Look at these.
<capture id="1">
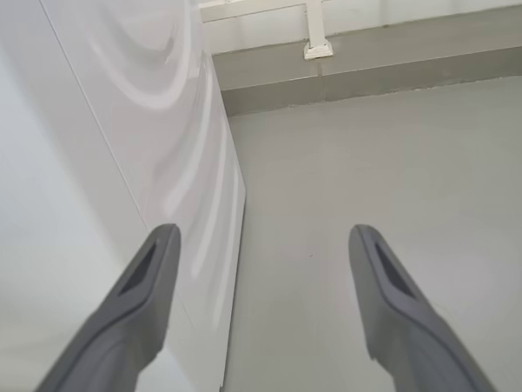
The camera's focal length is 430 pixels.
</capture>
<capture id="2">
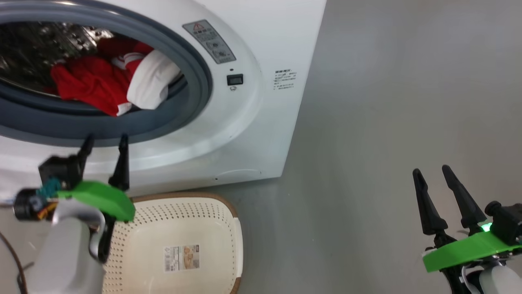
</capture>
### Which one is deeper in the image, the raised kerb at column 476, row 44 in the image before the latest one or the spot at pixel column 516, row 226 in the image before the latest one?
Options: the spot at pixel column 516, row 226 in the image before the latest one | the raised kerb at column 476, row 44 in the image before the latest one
the raised kerb at column 476, row 44 in the image before the latest one

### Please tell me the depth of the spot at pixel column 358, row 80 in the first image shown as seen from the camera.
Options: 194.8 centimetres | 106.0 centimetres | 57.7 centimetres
106.0 centimetres

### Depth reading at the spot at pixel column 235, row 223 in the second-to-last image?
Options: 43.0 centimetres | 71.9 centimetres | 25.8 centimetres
71.9 centimetres

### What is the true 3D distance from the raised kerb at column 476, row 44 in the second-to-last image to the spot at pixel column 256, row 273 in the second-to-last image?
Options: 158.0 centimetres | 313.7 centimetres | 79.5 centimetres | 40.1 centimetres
79.5 centimetres

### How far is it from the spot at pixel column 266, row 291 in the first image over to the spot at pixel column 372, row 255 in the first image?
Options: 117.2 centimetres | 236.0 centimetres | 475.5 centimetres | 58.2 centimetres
58.2 centimetres

